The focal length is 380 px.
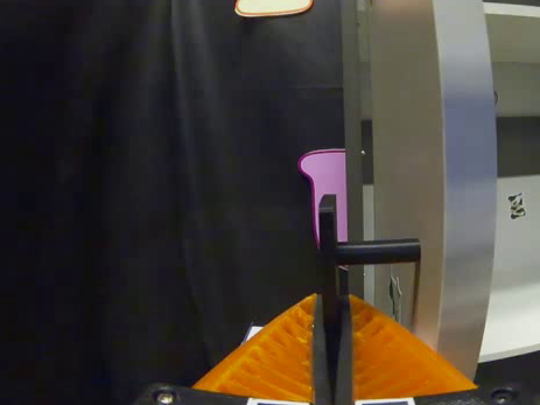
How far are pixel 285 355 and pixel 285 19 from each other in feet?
2.671

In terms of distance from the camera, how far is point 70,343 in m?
0.483

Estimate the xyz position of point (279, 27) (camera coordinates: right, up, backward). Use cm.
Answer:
(0.9, 43.7, -74.4)

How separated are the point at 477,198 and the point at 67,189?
1.803 ft

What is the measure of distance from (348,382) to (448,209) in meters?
0.064

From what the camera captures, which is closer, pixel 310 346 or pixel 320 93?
pixel 310 346

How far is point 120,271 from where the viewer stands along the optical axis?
646 mm

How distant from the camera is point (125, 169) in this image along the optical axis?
2.196 feet

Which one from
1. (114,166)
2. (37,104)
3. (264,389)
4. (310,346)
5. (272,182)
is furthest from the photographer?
(272,182)

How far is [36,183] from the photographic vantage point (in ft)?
1.445

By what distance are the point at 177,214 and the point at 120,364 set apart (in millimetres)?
411

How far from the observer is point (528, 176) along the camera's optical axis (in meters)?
0.565

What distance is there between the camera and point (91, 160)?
0.565 metres

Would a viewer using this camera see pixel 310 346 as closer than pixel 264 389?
No

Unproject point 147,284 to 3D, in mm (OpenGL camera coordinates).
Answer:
(-253, -197, -728)

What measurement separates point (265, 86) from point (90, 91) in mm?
386

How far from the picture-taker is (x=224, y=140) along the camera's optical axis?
0.814m

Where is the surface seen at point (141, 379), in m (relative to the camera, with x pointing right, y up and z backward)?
(-0.269, -0.414, -0.645)

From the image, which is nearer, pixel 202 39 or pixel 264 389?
pixel 264 389

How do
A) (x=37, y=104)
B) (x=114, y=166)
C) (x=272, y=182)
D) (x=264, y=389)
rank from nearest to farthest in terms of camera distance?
(x=264, y=389) < (x=37, y=104) < (x=114, y=166) < (x=272, y=182)

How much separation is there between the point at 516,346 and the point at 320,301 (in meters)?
0.388

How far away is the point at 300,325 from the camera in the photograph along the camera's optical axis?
0.415ft

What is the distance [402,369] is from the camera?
0.305ft
